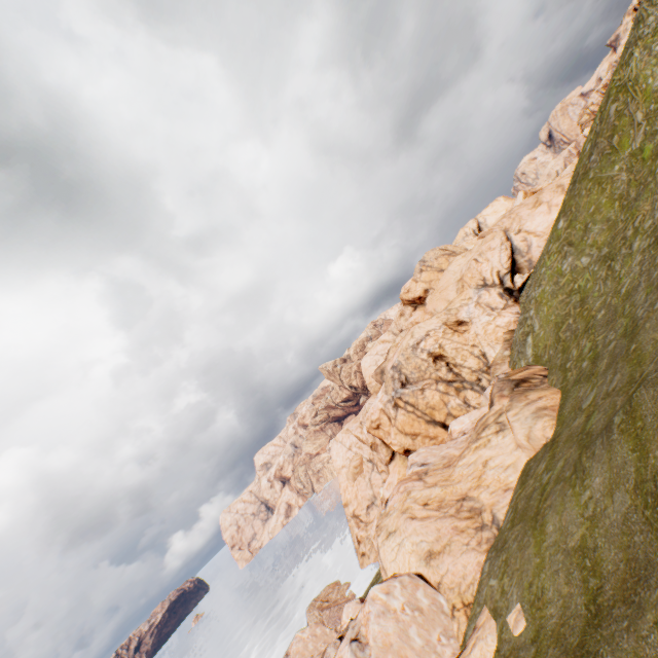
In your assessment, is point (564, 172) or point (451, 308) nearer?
point (451, 308)

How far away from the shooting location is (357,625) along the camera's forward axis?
17359 mm

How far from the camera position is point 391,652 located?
1570 centimetres

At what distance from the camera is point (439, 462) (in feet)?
98.0

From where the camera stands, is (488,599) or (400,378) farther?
(400,378)

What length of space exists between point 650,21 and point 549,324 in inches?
966

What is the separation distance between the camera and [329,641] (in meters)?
37.3

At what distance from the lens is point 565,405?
2027 centimetres

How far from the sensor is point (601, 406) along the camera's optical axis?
14.6m

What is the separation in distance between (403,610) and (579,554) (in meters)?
10.9

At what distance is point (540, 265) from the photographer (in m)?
34.7

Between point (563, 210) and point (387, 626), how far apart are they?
38618 mm

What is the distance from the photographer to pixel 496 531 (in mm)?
18922

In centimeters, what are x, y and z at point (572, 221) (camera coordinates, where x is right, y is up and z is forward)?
(2296, 1014, 3106)

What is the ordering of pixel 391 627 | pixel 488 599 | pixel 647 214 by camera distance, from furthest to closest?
1. pixel 647 214
2. pixel 391 627
3. pixel 488 599

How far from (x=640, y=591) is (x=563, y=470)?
7.32 m

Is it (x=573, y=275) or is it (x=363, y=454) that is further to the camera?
(x=363, y=454)

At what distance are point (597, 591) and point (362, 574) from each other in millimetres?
61417

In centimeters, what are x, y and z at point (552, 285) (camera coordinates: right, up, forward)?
(2112, 413, 3108)

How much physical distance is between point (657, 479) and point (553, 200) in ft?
144

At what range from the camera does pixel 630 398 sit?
10750mm

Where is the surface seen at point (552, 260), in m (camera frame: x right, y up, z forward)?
(22.00, 6.73, 32.38)

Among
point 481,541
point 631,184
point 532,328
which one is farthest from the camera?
point 532,328
